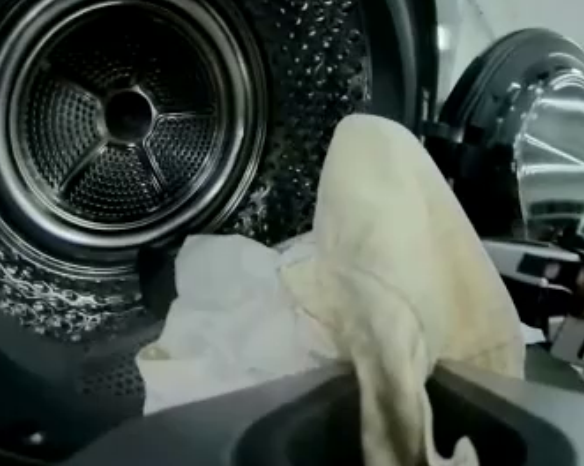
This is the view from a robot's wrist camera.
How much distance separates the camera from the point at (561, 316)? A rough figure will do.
15 centimeters
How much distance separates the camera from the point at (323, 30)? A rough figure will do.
40 centimeters
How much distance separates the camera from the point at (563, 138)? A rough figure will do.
24 centimeters
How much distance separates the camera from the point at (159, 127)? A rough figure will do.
54 centimeters
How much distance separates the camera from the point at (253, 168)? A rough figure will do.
67 centimeters
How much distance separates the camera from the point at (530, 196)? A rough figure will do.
25 centimeters
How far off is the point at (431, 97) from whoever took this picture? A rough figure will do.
27 centimeters
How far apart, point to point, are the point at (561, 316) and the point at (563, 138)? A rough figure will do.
29 centimeters
